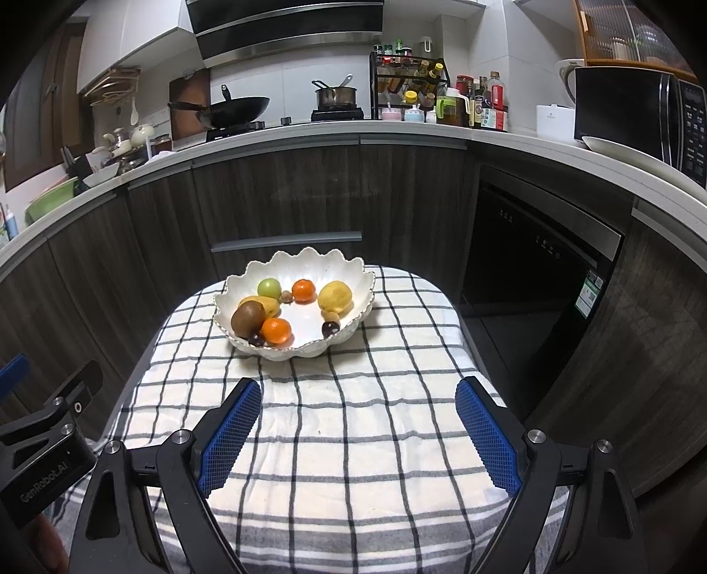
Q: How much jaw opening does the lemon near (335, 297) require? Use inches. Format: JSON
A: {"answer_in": 2.3}
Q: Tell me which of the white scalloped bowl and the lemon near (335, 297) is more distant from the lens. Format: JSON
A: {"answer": "white scalloped bowl"}
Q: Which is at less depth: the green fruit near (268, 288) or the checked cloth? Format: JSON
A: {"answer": "checked cloth"}
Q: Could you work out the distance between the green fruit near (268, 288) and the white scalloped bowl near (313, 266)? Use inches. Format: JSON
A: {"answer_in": 4.4}
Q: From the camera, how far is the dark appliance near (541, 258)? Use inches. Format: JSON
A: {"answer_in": 20.5}
